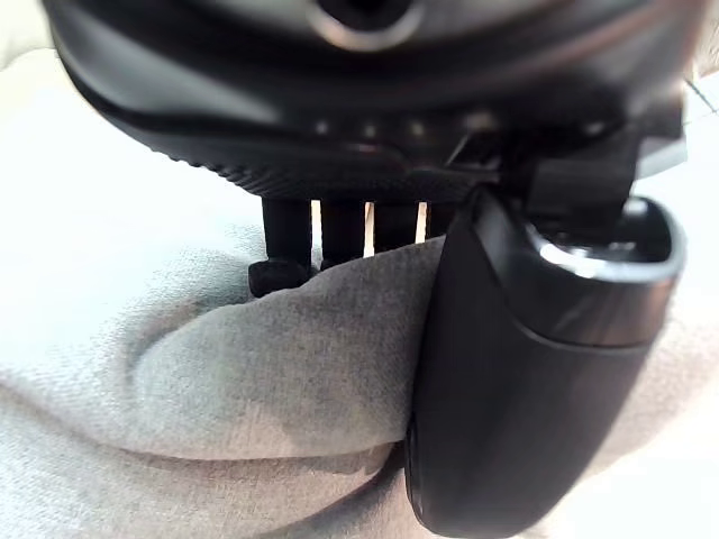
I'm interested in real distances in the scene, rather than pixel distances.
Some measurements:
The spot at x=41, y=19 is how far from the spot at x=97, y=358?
14.7 inches
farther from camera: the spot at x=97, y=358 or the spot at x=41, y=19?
the spot at x=41, y=19
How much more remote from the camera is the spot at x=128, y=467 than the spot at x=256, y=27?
1.4 inches
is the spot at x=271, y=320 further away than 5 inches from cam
nope
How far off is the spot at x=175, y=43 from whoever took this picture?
1.6 inches
